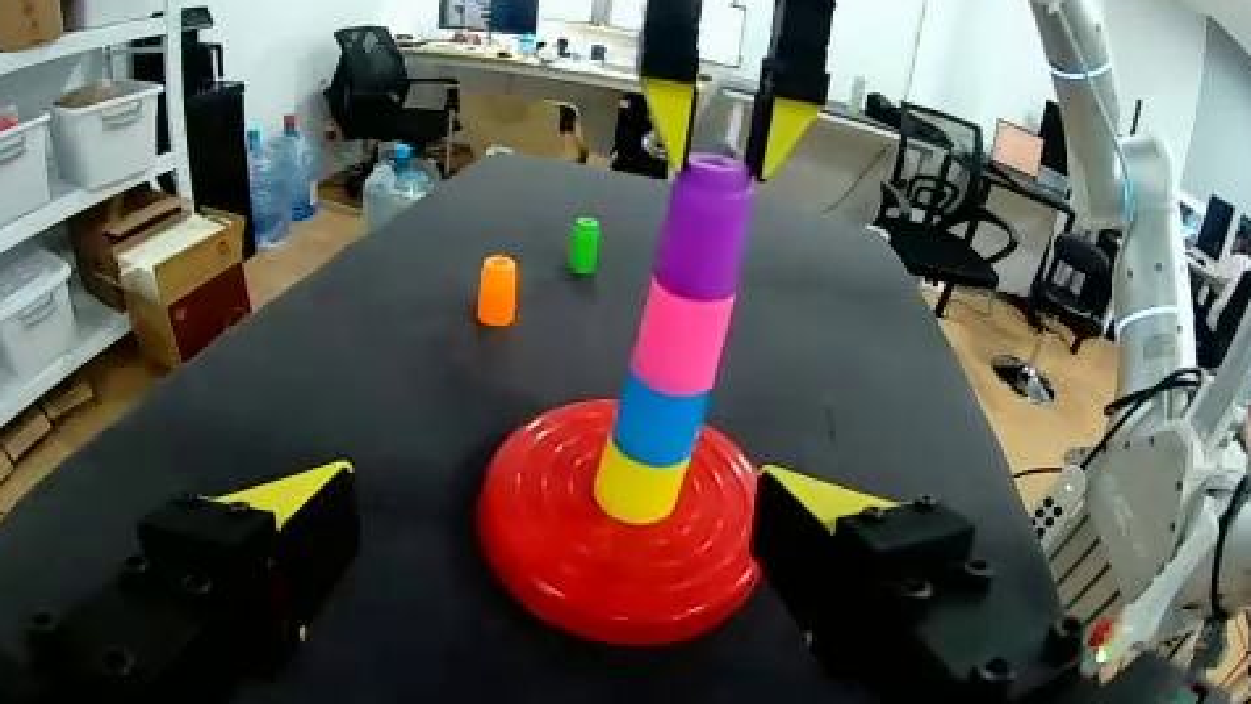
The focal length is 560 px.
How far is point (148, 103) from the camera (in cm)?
114.3
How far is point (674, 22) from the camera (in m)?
0.182
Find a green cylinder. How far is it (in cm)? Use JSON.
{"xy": [584, 237], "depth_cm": 58.6}
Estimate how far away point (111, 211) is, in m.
1.259
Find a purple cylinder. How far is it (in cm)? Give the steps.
Pixel: (708, 221)
Edge pixels: (690, 298), (721, 157)
Size in pixels = sqrt((721 - 690)^2 + (298 - 157)^2) = 144 px
Real size: about 5.9 cm
Depth = focal length * real size / size in pixels = 560 * 5.9 / 144 = 22.9 cm
